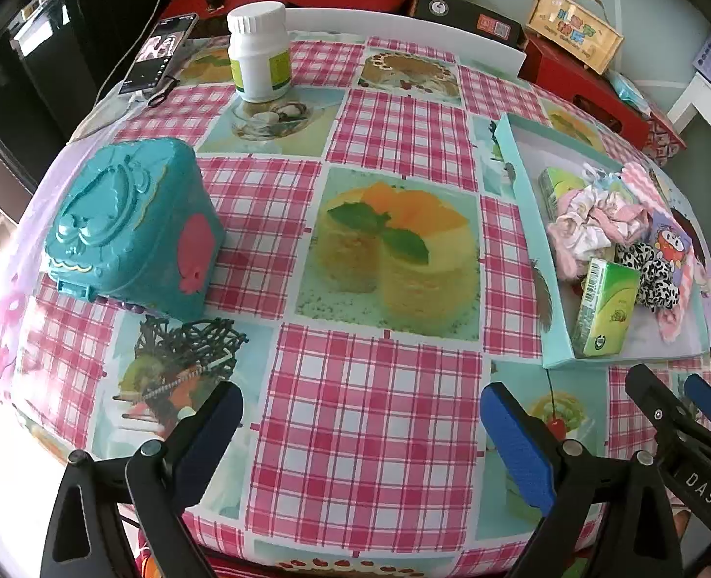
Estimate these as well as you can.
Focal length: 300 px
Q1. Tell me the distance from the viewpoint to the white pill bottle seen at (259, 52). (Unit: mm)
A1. 193

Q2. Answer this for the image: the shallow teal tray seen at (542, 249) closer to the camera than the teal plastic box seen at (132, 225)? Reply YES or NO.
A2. NO

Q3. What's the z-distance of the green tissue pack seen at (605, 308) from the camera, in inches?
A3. 5.7

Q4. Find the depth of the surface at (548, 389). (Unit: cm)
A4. 16.4

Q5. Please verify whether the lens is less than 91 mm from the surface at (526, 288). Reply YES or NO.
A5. NO

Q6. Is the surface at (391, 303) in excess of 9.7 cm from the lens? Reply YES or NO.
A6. YES

